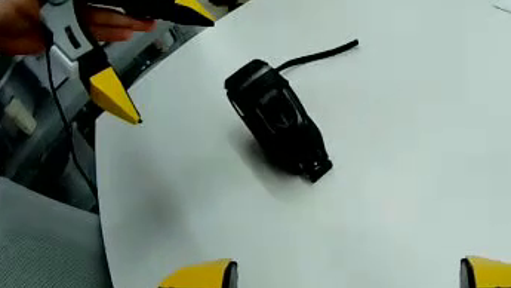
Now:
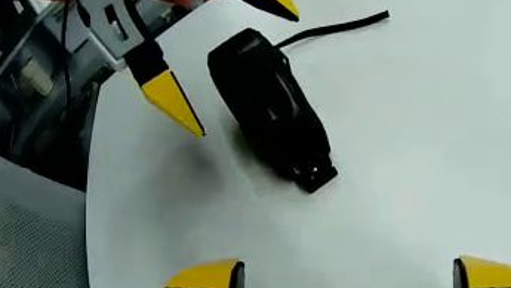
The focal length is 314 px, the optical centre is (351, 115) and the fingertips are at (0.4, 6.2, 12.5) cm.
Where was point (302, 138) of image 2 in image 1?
[303, 143]
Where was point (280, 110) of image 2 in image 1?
[287, 120]
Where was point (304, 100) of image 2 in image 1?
[304, 112]
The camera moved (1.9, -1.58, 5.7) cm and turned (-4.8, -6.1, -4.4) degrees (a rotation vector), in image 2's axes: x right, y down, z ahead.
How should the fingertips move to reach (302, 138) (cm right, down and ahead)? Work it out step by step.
Match in image 1: (303, 143)
Lens distortion: small
With the camera's turn undone = (303, 143) rotated by (4.8, 6.1, 4.4) degrees = (336, 114)
Disparity in x = 336 − 302 = 34 px
Pixels from centre = 336 − 351 = -15 px
Depth = (focal length × move right − pixels from centre × move ahead) / disparity = (314 × 1.9 − (-15) × 5.7) / 34 = (596.6 − (-85.5)) / 34 = 682.1 / 34 = 20.1 cm
Right of the camera = (x − centre x) × depth / focal length = (302 − 351) × 20.1 / 314 = -3.1 cm
Down from the camera = (y − centre y) × depth / focal length = (138 − 115) × 20.1 / 314 = 1.5 cm
From the fingertips = (right, down, depth) − fingertips = (-3.1, 1.5, 20.1) − (0.4, 6.2, 12.5) = (-3.5, -4.7, 7.6) cm
If I closed now, would that point be between the fingertips? no
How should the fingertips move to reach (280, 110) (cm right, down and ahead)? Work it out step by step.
Match in image 1: (287, 120)
Lens distortion: small
With the camera's turn undone = (287, 120) rotated by (4.8, 6.1, 4.4) degrees = (322, 90)
Disparity in x = 322 − 280 = 42 px
Pixels from centre = 322 − 351 = -29 px
Depth = (focal length × move right − pixels from centre × move ahead) / disparity = (314 × 1.9 − (-29) × 5.7) / 42 = (596.6 − (-165.3)) / 42 = 761.9 / 42 = 18.1 cm
Right of the camera = (x − centre x) × depth / focal length = (280 − 351) × 18.1 / 314 = -4.1 cm
Down from the camera = (y − centre y) × depth / focal length = (110 − 115) × 18.1 / 314 = -0.3 cm
From the fingertips = (right, down, depth) − fingertips = (-4.1, -0.3, 18.1) − (0.4, 6.2, 12.5) = (-4.5, -6.5, 5.6) cm
If I closed now, would that point be between the fingertips? no
